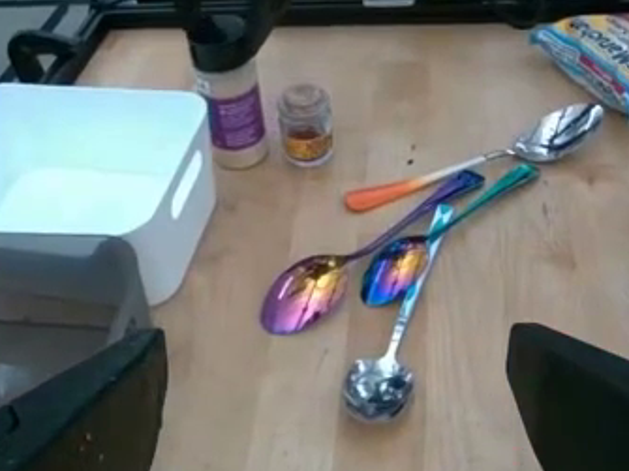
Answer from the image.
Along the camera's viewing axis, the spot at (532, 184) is 450 millimetres out.
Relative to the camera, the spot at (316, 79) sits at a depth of 561 millimetres.
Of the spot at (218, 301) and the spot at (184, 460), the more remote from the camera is the spot at (218, 301).
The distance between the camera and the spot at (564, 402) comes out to 91 millimetres.
